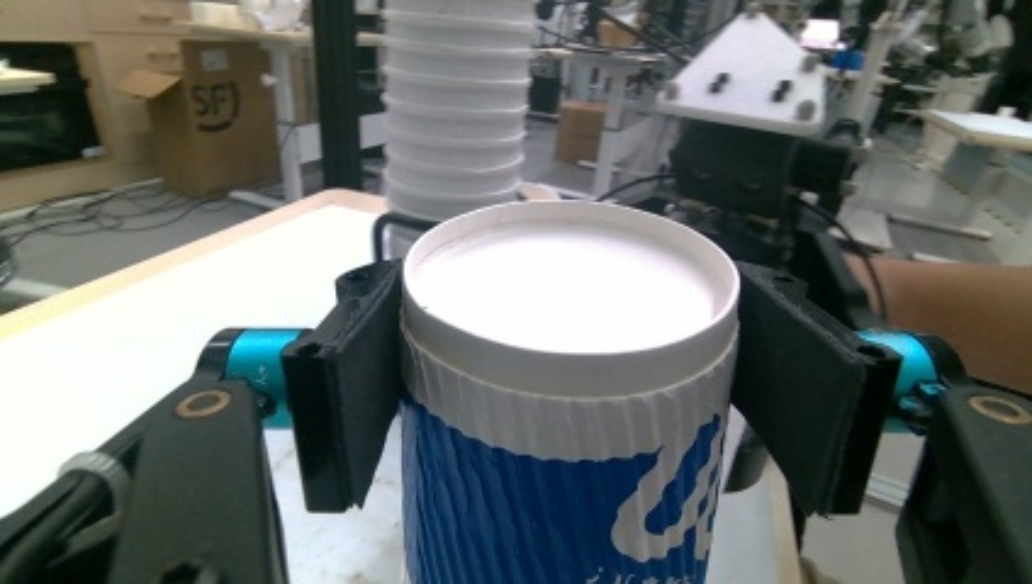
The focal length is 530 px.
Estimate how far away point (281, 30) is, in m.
1.936
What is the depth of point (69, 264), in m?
1.706
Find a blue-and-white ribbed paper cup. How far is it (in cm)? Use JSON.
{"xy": [570, 324], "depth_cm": 8.1}
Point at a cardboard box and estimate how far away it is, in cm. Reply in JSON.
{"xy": [210, 103], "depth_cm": 219.8}
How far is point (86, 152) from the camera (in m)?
2.239
